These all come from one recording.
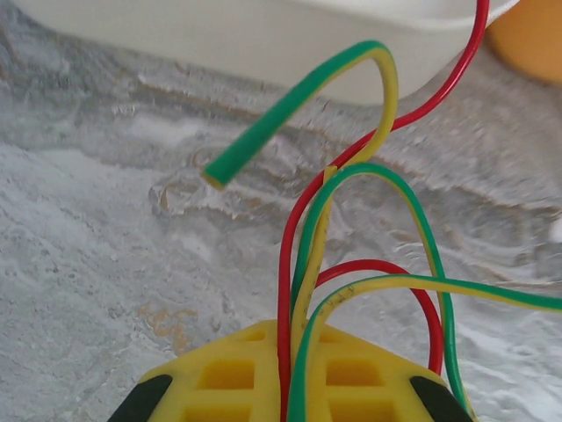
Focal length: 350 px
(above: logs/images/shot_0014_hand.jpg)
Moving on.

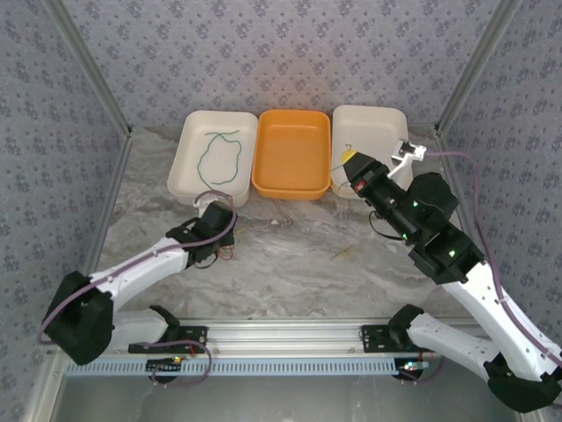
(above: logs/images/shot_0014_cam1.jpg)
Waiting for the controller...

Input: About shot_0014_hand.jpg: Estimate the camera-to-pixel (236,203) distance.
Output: 17.7 cm.
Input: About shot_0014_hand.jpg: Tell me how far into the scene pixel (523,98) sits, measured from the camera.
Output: 20.2 cm.
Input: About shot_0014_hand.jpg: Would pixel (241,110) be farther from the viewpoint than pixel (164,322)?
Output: Yes.
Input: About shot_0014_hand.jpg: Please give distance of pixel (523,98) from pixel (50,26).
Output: 26.3 cm.
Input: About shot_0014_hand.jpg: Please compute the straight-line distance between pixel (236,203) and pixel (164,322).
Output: 6.6 cm.
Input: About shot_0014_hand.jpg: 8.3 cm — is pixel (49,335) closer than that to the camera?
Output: No.
